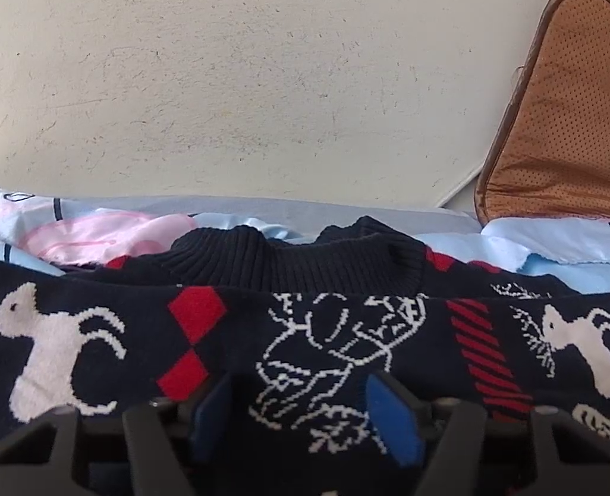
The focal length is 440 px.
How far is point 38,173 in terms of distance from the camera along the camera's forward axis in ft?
0.96

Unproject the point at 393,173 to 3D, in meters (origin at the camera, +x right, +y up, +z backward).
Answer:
(0.074, 0.063, -0.366)

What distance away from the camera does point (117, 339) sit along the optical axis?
0.16 meters

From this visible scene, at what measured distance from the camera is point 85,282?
0.17 meters

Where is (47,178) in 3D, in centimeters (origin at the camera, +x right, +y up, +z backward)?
(-19.6, 5.6, -29.6)

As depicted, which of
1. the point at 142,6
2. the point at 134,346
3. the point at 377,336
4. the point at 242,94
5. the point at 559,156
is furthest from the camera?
the point at 559,156

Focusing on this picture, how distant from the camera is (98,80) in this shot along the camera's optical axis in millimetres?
270

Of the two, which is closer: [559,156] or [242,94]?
[242,94]

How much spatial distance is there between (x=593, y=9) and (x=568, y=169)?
0.16m

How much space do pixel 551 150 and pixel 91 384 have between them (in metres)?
0.41

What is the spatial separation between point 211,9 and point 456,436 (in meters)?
0.29

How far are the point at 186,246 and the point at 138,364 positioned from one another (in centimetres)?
7.1

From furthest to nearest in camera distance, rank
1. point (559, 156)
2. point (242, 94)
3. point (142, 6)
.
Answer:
point (559, 156)
point (242, 94)
point (142, 6)

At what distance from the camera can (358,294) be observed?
197 millimetres

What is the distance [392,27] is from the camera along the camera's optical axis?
0.30 m

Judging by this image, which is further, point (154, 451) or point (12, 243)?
point (12, 243)

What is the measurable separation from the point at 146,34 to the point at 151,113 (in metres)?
0.06

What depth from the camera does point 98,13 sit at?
0.801 feet

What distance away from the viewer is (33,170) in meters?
0.29

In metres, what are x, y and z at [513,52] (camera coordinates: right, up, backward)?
(0.176, 0.169, -0.322)

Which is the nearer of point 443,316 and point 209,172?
point 443,316

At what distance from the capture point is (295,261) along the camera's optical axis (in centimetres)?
21.0

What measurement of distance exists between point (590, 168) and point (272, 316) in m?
0.39
